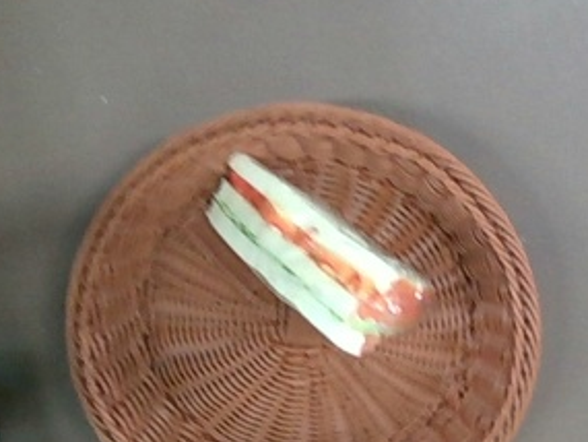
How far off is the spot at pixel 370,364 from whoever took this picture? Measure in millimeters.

523 millimeters

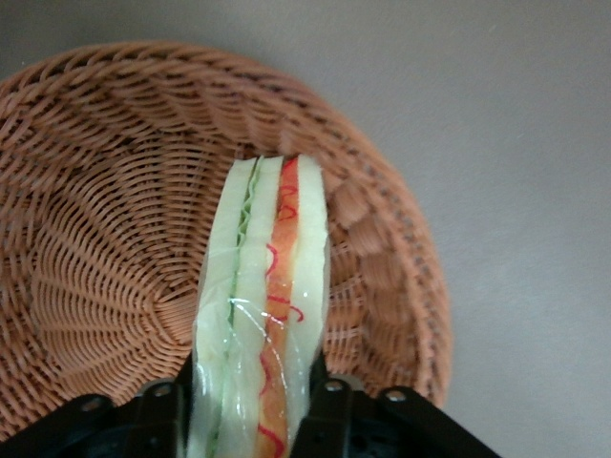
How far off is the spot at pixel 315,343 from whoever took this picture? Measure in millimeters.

133 millimeters

